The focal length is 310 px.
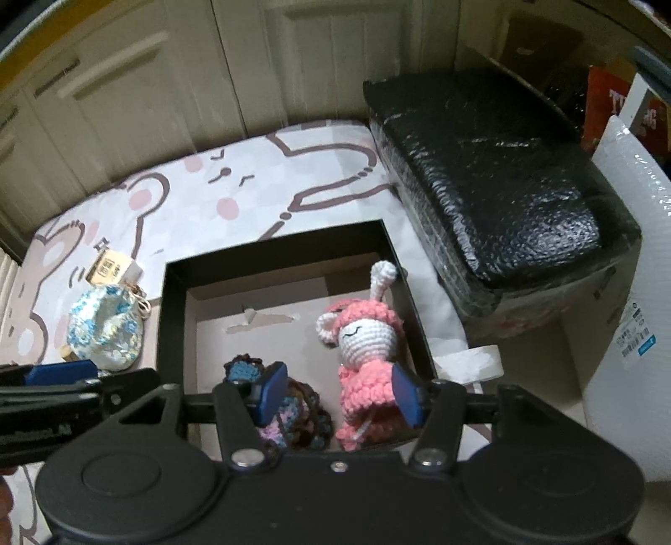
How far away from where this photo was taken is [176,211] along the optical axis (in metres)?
0.38

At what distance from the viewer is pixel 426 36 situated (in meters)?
0.35

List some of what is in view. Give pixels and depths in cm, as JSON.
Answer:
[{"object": "black wrapped case", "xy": [495, 180], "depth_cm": 26.9}, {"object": "blue floral pouch", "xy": [105, 331], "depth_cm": 24.7}, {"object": "small tan carton", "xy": [107, 268], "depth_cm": 31.0}, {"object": "black open box", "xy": [172, 319], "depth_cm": 24.5}, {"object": "pink crochet bunny doll", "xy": [365, 336], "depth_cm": 22.7}]

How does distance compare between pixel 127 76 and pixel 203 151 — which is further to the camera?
pixel 203 151

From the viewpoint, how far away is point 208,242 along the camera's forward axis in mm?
350

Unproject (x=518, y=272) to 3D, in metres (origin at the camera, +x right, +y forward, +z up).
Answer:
(0.147, 0.232, 0.015)

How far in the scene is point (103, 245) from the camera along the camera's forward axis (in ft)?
1.21

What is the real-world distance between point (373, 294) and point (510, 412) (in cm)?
18.0

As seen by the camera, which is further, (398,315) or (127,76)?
(127,76)

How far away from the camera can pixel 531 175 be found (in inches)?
10.52

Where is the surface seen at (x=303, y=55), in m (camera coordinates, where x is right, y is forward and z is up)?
(-0.057, 0.357, 0.341)

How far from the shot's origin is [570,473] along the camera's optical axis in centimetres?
4.1

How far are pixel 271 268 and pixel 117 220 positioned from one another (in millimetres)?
317

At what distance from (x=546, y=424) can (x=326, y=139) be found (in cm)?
45.9

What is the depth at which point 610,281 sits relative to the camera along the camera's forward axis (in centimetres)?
30.2

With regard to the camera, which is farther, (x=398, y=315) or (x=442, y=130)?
(x=442, y=130)

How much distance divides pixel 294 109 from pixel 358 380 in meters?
0.43

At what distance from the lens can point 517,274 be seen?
0.23 meters
